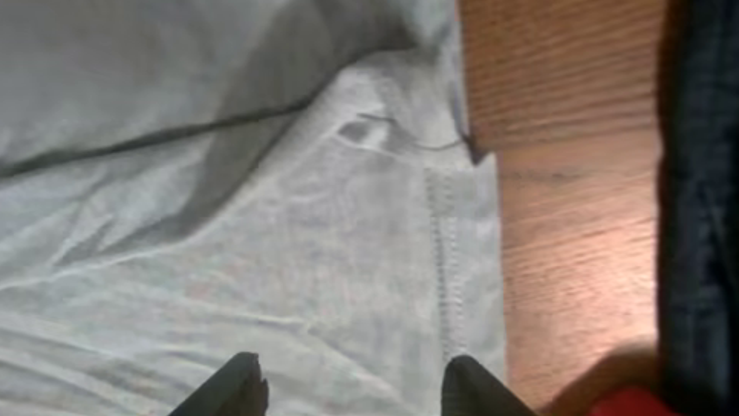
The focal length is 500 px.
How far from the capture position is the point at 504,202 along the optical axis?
0.17 metres

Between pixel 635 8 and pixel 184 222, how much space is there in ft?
0.53

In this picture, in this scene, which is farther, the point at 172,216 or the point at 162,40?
the point at 172,216

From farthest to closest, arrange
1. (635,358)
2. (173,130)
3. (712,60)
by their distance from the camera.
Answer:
(635,358), (173,130), (712,60)

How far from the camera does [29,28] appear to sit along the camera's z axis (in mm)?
155

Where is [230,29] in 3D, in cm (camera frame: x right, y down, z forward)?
(-4.4, -5.6, 15.3)

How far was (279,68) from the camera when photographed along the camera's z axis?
15.6 centimetres

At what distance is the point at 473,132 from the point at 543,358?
0.09 metres

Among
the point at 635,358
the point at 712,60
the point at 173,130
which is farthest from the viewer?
the point at 635,358

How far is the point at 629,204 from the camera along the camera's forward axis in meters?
0.17

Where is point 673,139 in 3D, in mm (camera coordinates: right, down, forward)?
(95, -21, 157)

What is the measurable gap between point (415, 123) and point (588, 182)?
62 millimetres

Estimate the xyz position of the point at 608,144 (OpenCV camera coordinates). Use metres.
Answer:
(0.077, -0.021, 0.162)

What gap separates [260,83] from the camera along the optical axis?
6.22 inches

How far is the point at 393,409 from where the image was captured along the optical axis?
7.97 inches

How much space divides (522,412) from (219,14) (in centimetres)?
13.8

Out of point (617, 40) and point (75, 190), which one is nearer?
point (617, 40)

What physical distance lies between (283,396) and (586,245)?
130 millimetres

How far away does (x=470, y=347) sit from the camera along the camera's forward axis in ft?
0.62

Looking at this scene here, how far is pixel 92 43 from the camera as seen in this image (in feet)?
0.51

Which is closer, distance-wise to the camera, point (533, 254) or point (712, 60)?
point (712, 60)

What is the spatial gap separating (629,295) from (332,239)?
108 mm

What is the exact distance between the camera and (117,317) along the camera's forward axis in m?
0.19
